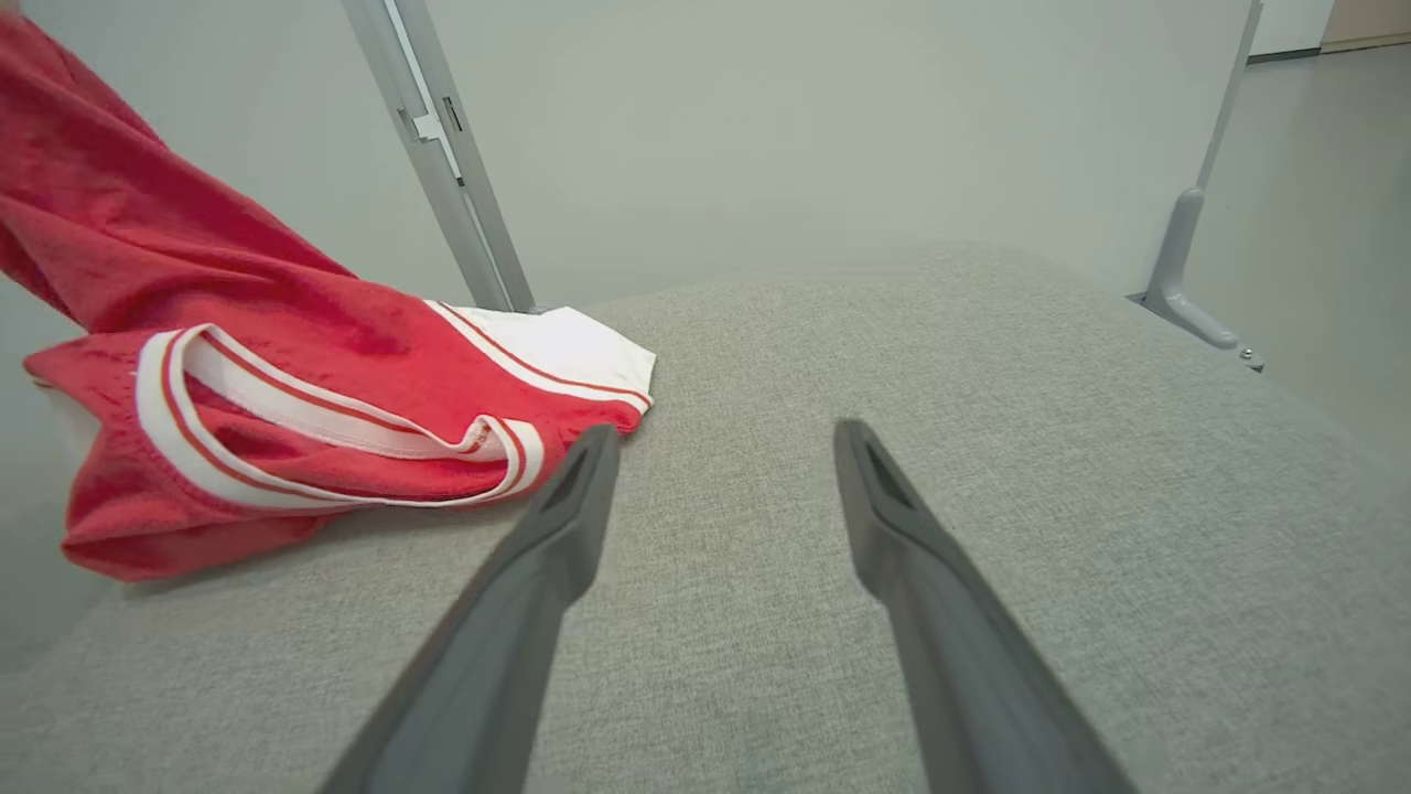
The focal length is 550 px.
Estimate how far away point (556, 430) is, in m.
0.245
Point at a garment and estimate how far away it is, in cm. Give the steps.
Position in the image: (287, 395)
Edges: (130, 579), (307, 244)
Apparent size = sqrt((307 - 130)**2 + (579 - 244)**2) = 379 px
True size ~ 16.9 cm
Depth = focal length * true size / apparent size = 550 * 16.9 / 379 = 24.5 cm
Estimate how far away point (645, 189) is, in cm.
67.4
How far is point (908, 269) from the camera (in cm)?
39.8
